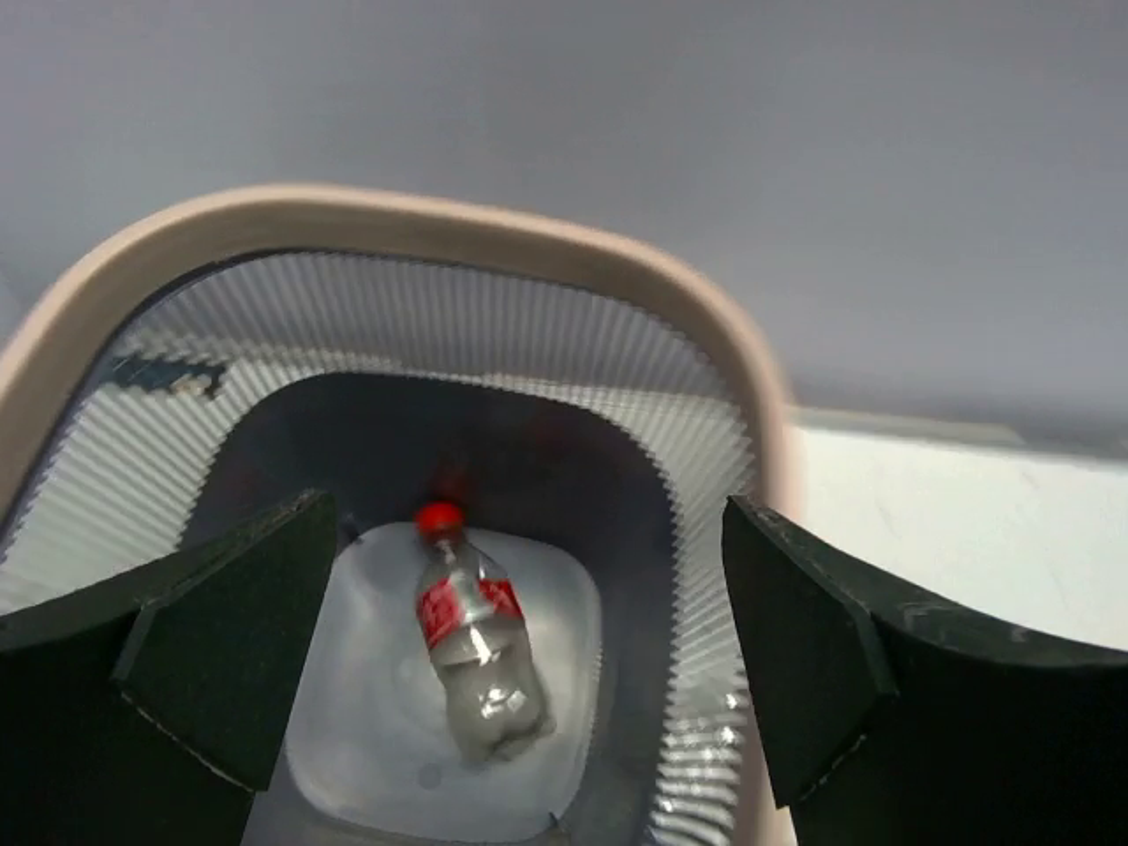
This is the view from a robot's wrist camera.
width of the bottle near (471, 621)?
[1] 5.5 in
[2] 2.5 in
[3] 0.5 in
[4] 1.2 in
2
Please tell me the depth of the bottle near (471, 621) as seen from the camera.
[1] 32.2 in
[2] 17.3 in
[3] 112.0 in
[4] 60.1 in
2
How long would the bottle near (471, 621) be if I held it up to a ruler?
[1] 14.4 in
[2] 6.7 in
2
